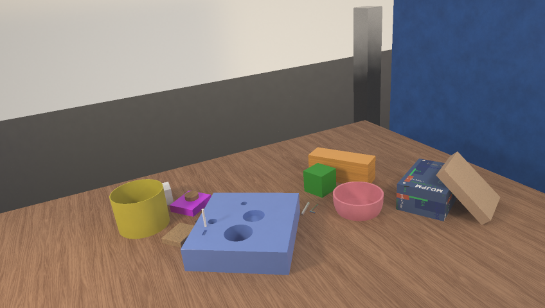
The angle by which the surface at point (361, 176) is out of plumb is 0°.
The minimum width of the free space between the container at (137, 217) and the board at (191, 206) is 1 cm.
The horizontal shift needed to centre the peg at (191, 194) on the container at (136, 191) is 12 cm.
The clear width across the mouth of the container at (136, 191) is 10 cm.
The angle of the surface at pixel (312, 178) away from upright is 0°.
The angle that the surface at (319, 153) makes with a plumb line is 90°.
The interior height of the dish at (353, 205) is 4 cm.
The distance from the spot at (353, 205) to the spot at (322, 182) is 12 cm.
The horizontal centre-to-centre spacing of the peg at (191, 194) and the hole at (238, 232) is 23 cm.
